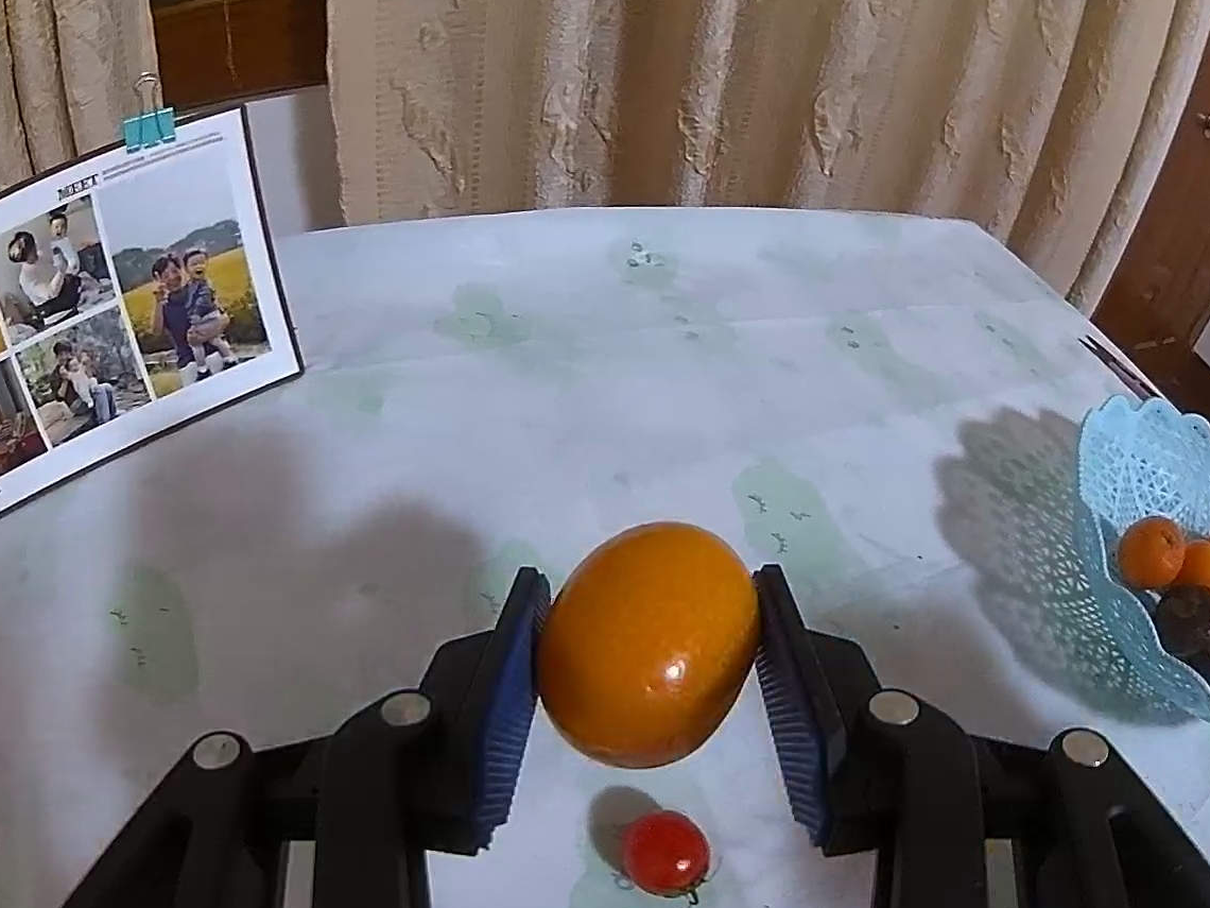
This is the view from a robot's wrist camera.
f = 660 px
How do the light blue lattice basket and the red tomato at <664, 850> compare, which is closer to the camera? -> red tomato
Which sits closer to the camera, the large orange fruit at <646, 648> or the half-hidden small fruit at <1154, 548>, in this frame? -> large orange fruit
I need the width of the large orange fruit at <646, 648>. I need it in cm. Digits only. -> 3.3
